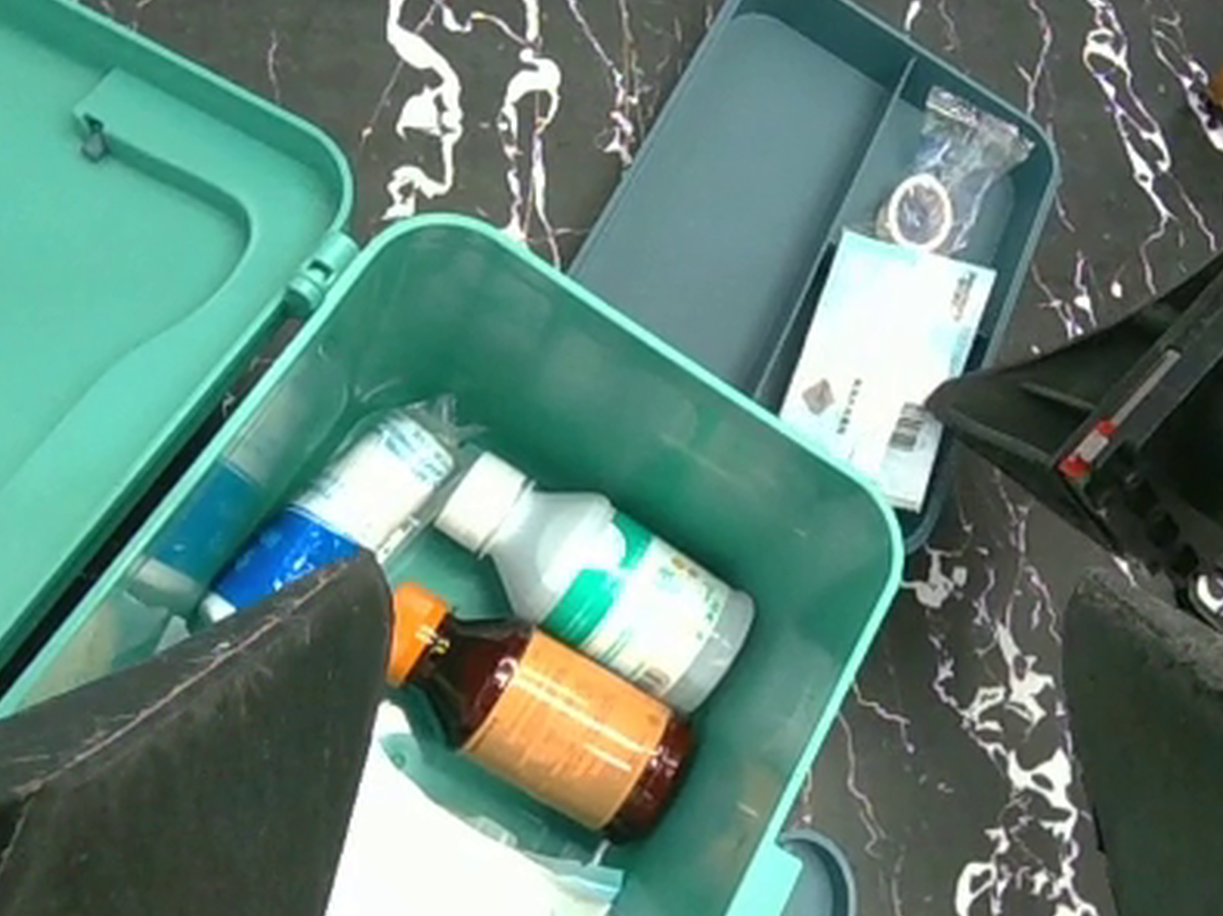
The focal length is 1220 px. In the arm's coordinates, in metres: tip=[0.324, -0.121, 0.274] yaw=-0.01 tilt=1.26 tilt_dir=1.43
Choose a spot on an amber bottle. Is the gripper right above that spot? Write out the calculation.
Amber bottle: at (530, 710)
Where the gripper would land: (422, 773)
Offset right in the picture ≈ 0.024 m
Offset up in the picture ≈ 0.015 m
Picture right, in the arm's axes = (cos(yaw), sin(yaw)) = (cos(-0.01), sin(-0.01)) = (1.000, -0.010)
Picture up, in the arm's axes = (-sin(yaw), cos(yaw)) = (0.010, 1.000)
Move = offset right · picture right + offset up · picture up = 0.024 · (1.000, -0.010) + 0.015 · (0.010, 1.000) = (0.024, 0.015) m
Target = tip + move = (0.324, -0.121) + (0.024, 0.015) = (0.348, -0.106) m
Length of the move = √(0.024² + 0.015²) = 0.028 m
Lined up (within 0.02 m)? 0.028 ≥ 0.02, so no
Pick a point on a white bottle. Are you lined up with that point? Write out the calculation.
White bottle: at (586, 574)
Where the gripper would land: (422, 773)
Offset right in the picture ≈ 0.038 m
Offset up in the picture ≈ 0.056 m
Picture right, in the arm's axes = (cos(yaw), sin(yaw)) = (cos(-0.01), sin(-0.01)) = (1.000, -0.010)
Picture up, in the arm's axes = (-sin(yaw), cos(yaw)) = (0.010, 1.000)
Move = offset right · picture right + offset up · picture up = 0.038 · (1.000, -0.010) + 0.056 · (0.010, 1.000) = (0.039, 0.056) m
Target = tip + move = (0.324, -0.121) + (0.039, 0.056) = (0.363, -0.065) m
Length of the move = √(0.039² + 0.056²) = 0.068 m
Lined up (within 0.02 m)? 0.068 ≥ 0.02, so no
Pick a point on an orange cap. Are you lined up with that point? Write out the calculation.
Orange cap: at (422, 611)
Where the gripper would land: (422, 773)
Offset right in the picture ≈ -0.008 m
Offset up in the picture ≈ 0.043 m
Picture right, in the arm's axes = (cos(yaw), sin(yaw)) = (cos(-0.01), sin(-0.01)) = (1.000, -0.010)
Picture up, in the arm's axes = (-sin(yaw), cos(yaw)) = (0.010, 1.000)
Move = offset right · picture right + offset up · picture up = -0.008 · (1.000, -0.010) + 0.043 · (0.010, 1.000) = (-0.008, 0.043) m
Target = tip + move = (0.324, -0.121) + (-0.008, 0.043) = (0.316, -0.078) m
Length of the move = √((-0.008)² + 0.043²) = 0.044 m
Lined up (within 0.02 m)? 0.044 ≥ 0.02, so no
